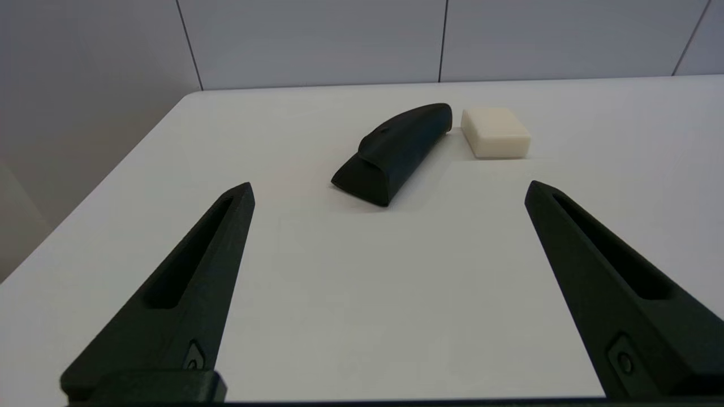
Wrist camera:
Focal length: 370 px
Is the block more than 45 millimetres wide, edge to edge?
yes

